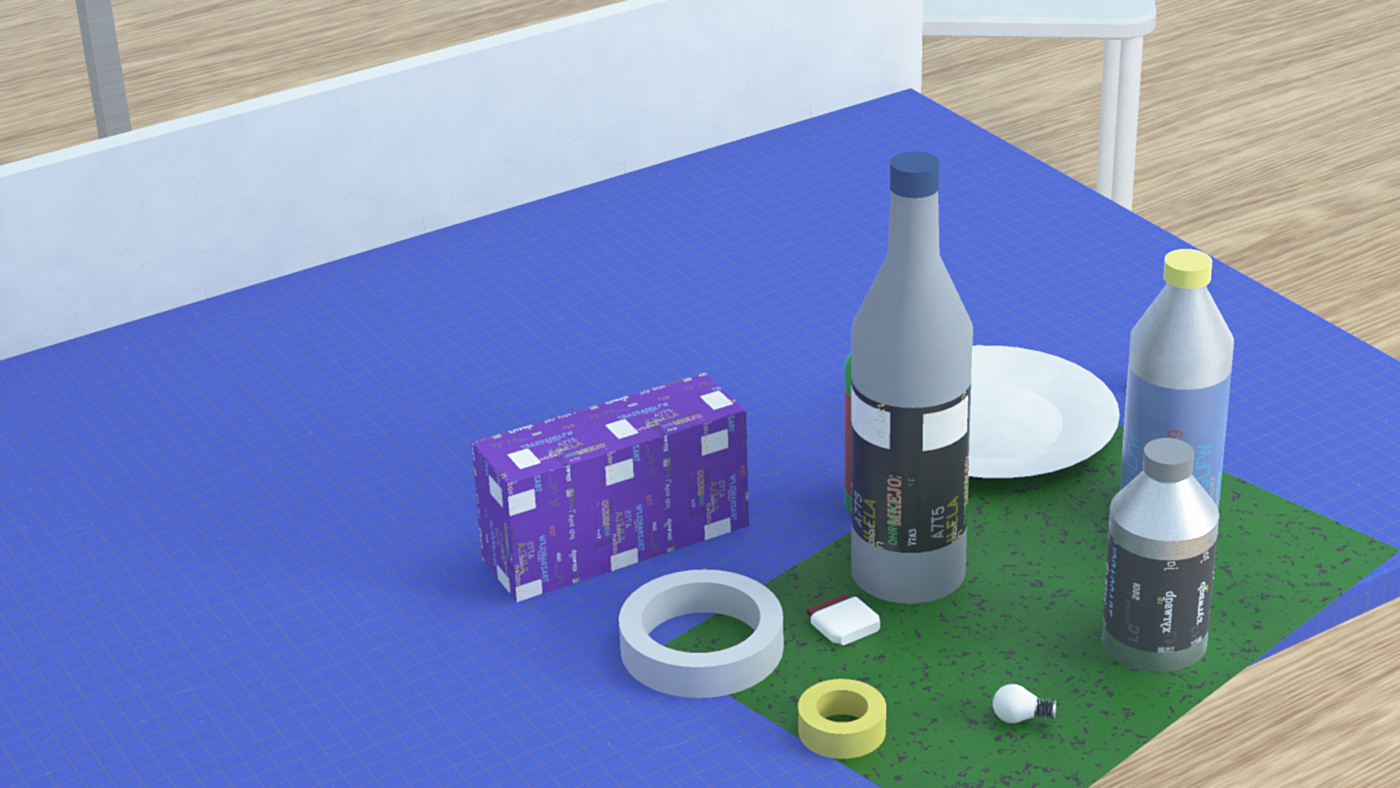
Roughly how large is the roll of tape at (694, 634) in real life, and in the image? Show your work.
Physical size ≈ 10.2 cm
Endpoints: (620, 634), (782, 634)
Size in pixels = 782 - 620 = 162 px
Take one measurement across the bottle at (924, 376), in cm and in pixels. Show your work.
Physical size ≈ 7.4 cm
Endpoints: (852, 375), (971, 378)
Size in pixels = √((971 - 852)² + (378 - 375)²) = 119 px
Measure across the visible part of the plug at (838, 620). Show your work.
Physical size ≈ 3.7 cm
Endpoints: (818, 629), (869, 609)
Size in pixels = √((869 - 818)² + (629 - 609)²) = 55 px
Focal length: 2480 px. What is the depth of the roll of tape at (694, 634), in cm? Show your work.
Depth = focal length · physical size / size in pixels = 2480 · 10.2 / 162 = 156.1 cm
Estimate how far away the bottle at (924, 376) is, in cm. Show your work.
Depth = focal length · physical size / size in pixels = 2480 · 7.4 / 119 = 154.2 cm
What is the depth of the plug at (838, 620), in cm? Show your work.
Depth = focal length · physical size / size in pixels = 2480 · 3.7 / 55 = 166.8 cm
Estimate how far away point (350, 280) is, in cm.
202.8
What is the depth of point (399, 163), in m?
2.05
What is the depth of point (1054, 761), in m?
1.48
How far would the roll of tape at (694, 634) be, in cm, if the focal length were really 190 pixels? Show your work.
Depth = focal length · physical size / size in pixels = 190 · 10.2 / 162 = 12.0 cm
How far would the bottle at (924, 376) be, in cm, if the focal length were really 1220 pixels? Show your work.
Depth = focal length · physical size / size in pixels = 1220 · 7.4 / 119 = 75.9 cm
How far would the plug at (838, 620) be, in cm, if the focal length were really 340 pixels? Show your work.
Depth = focal length · physical size / size in pixels = 340 · 3.7 / 55 = 22.9 cm
